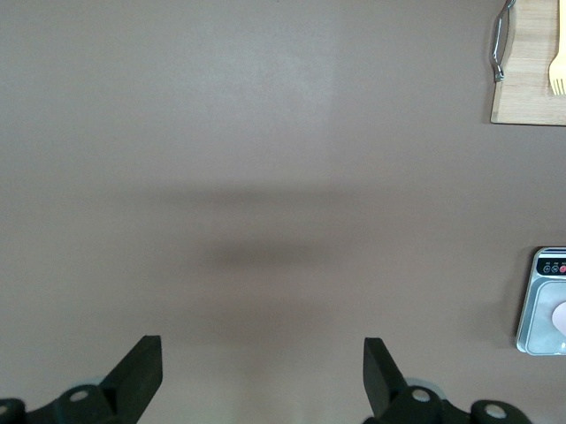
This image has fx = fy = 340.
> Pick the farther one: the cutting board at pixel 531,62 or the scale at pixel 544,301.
scale
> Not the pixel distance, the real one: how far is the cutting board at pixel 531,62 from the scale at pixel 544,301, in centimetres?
38.9
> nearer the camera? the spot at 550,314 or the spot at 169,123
spot at 169,123
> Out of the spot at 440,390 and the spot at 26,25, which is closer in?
spot at 26,25
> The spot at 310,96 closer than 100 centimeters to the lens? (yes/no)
yes
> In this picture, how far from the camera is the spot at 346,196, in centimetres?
53.8
